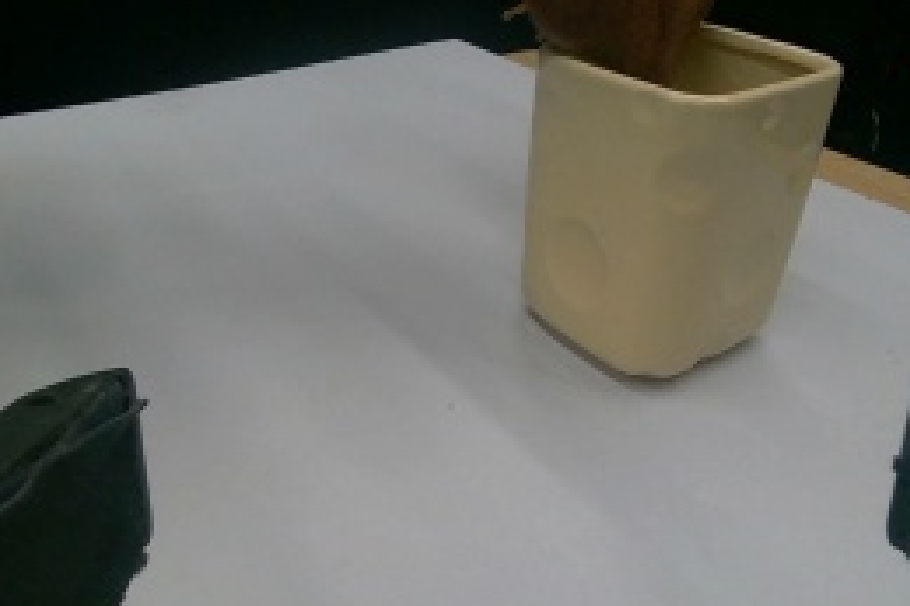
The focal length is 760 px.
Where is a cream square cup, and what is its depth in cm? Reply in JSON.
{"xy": [670, 169], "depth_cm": 23.2}
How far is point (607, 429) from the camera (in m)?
0.27
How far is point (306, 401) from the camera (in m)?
0.28
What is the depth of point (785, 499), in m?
0.24
